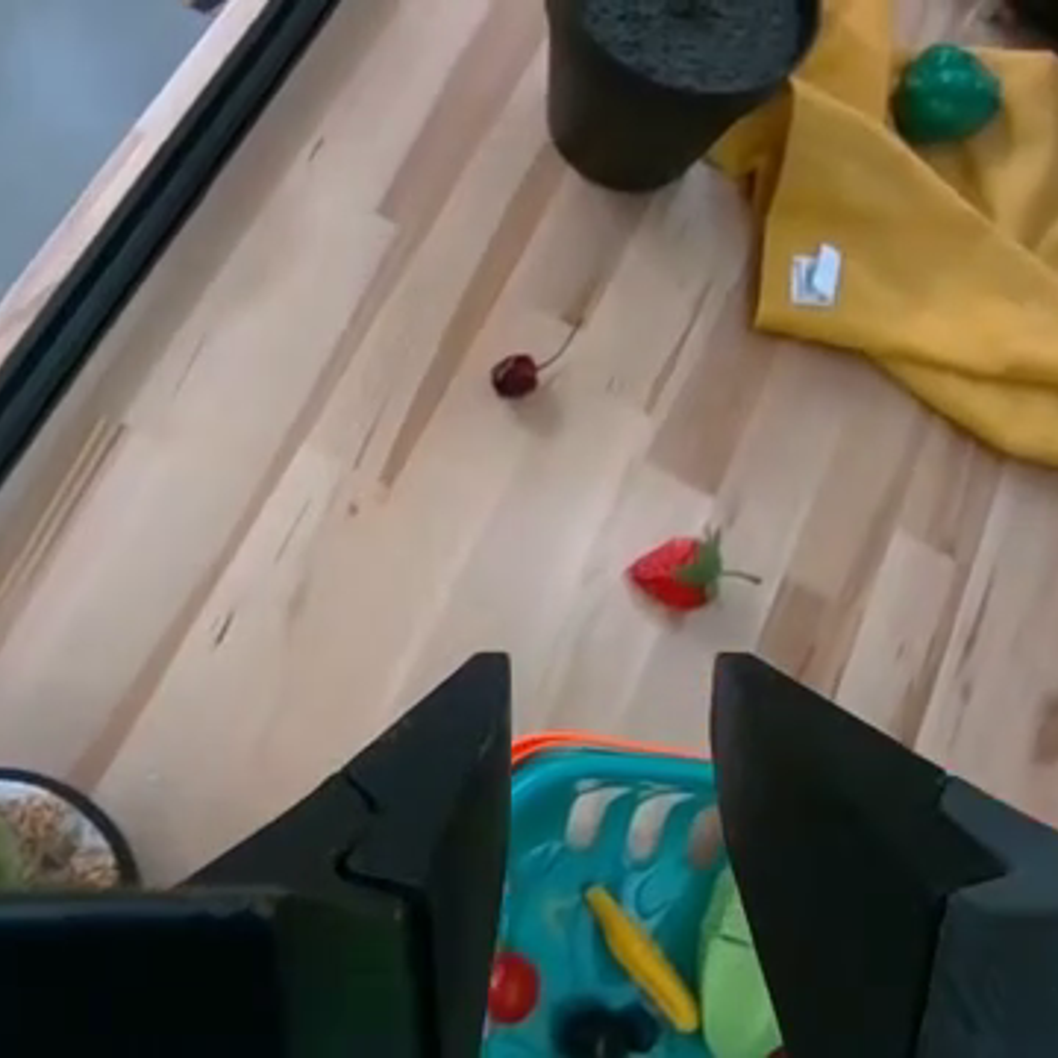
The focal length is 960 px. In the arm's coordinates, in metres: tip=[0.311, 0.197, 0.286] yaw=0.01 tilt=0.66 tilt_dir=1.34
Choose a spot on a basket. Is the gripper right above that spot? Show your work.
Basket: at (606, 947)
Where the gripper would land: (439, 788)
Gap right in the image ≈ 0.069 m
Gap up in the image ≈ -0.063 m
Image right, in the arm's axes = (cos(yaw), sin(yaw)) = (cos(0.01), sin(0.01)) = (1.000, 0.010)
Image up, in the arm's axes = (-sin(yaw), cos(yaw)) = (-0.010, 1.000)
Move = gap right × image right + gap up × image up = 0.069 × (1.000, 0.010) + (-0.063) × (-0.010, 1.000) = (0.070, -0.062) m
Goal = tip + move = (0.311, 0.197) + (0.070, -0.062) = (0.381, 0.135) m
Distance to move = √(0.070² + (-0.062)²) = 0.094 m
Lined up (within 0.02 m)? 0.094 ≥ 0.02, so no
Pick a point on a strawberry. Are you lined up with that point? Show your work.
Strawberry: at (680, 574)
Where the gripper would land: (439, 788)
Gap right in the image ≈ 0.098 m
Gap up in the image ≈ 0.088 m
Image right, in the arm's axes = (cos(yaw), sin(yaw)) = (cos(0.01), sin(0.01)) = (1.000, 0.010)
Image up, in the arm's axes = (-sin(yaw), cos(yaw)) = (-0.010, 1.000)
Move = gap right × image right + gap up × image up = 0.098 × (1.000, 0.010) + 0.088 × (-0.010, 1.000) = (0.097, 0.089) m
Goal = tip + move = (0.311, 0.197) + (0.097, 0.089) = (0.408, 0.286) m
Distance to move = √(0.097² + 0.089²) = 0.132 m
Lined up (within 0.02 m)? 0.132 ≥ 0.02, so no
